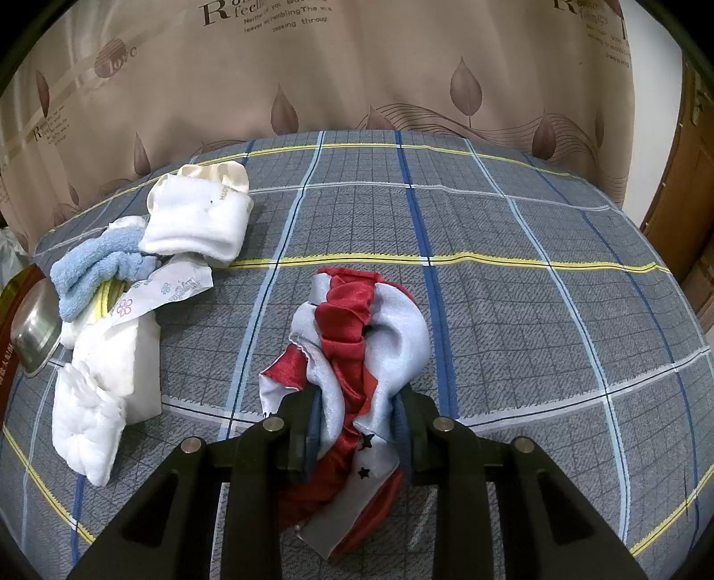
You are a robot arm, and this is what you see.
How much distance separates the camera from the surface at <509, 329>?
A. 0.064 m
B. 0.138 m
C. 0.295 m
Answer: B
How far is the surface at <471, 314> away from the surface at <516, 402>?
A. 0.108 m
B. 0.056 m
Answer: B
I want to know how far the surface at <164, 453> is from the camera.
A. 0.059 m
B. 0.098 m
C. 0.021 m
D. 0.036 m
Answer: B
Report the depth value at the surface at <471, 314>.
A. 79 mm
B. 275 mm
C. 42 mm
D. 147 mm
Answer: D
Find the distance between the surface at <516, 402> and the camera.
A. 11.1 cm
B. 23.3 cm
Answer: A
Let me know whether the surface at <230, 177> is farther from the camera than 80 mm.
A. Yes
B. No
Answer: A
